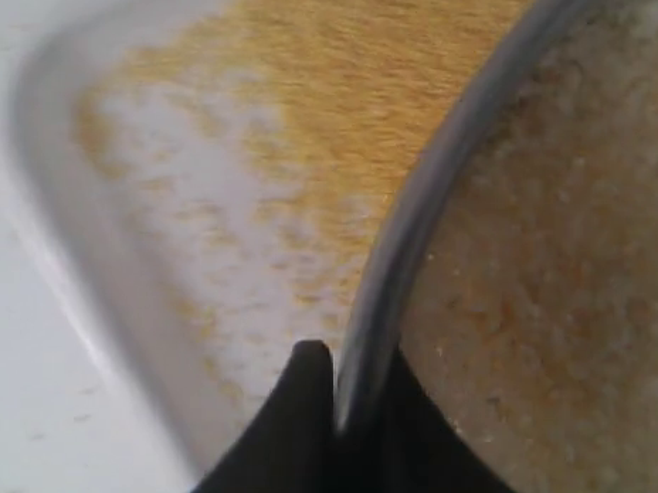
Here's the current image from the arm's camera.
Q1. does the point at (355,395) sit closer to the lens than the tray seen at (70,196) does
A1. Yes

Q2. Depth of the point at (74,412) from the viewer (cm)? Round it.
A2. Its depth is about 18 centimetres.

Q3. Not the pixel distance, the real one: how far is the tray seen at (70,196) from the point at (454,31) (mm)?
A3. ~110 millimetres

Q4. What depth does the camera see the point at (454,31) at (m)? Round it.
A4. Close to 0.19 metres.

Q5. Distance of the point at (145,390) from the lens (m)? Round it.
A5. Roughly 0.18 metres from the viewpoint.

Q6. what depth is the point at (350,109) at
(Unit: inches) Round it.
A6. Its depth is about 7 inches.

